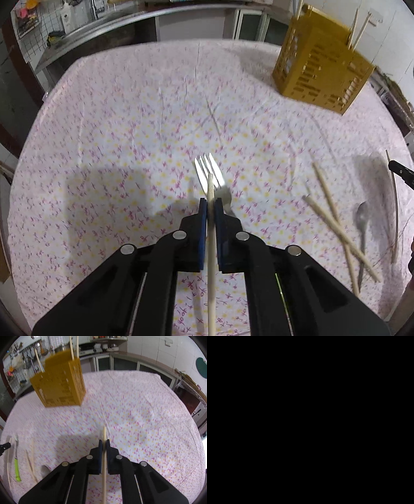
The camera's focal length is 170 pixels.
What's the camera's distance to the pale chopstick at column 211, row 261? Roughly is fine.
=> Roughly 11 centimetres.
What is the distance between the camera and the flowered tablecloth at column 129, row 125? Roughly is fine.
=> Depth: 19 centimetres.
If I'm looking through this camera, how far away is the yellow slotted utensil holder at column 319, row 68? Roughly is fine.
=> Looks like 17 centimetres.
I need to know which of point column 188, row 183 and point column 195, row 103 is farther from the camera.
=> Point column 195, row 103 is farther.
